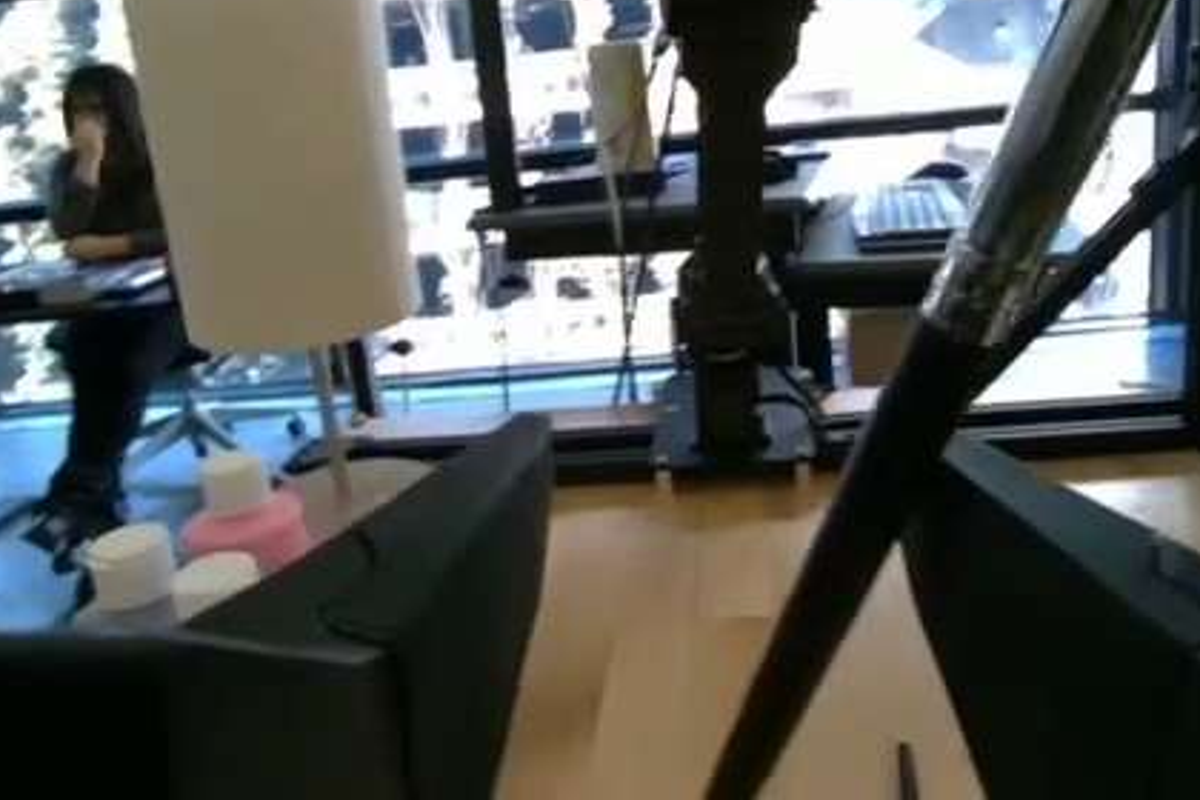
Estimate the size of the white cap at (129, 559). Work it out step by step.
Actual size ≈ 3.0 cm
Edges: (123, 529), (139, 608)
Size in pixels = sqrt((139 - 123)^2 + (608 - 529)^2) = 81 px
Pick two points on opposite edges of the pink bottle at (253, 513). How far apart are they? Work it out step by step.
Actual size ≈ 4.3 cm
Edges: (207, 503), (305, 524)
Size in pixels = sqrt((305 - 207)^2 + (524 - 503)^2) = 100 px
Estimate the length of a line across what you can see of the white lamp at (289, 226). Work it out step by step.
Actual size ≈ 15.0 cm
Edges: (168, 250), (404, 205)
Size in pixels = sqrt((404 - 168)^2 + (250 - 205)^2) = 240 px
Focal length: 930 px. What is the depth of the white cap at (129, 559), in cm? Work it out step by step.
Depth = focal length * actual size / size in pixels = 930 * 3.0 / 81 = 34.4 cm
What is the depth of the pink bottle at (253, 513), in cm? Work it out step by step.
Depth = focal length * actual size / size in pixels = 930 * 4.3 / 100 = 40.0 cm
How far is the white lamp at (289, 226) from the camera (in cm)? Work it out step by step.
Depth = focal length * actual size / size in pixels = 930 * 15.0 / 240 = 58.1 cm
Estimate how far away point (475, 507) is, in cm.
7.9
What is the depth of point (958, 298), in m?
0.084
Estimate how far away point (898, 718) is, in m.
0.448
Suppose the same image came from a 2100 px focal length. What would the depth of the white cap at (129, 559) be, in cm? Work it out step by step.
Depth = focal length * actual size / size in pixels = 2100 * 3.0 / 81 = 77.8 cm
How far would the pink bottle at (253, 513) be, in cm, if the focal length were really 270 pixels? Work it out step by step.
Depth = focal length * actual size / size in pixels = 270 * 4.3 / 100 = 11.6 cm
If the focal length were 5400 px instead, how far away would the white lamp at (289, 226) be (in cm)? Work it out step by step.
Depth = focal length * actual size / size in pixels = 5400 * 15.0 / 240 = 337.5 cm
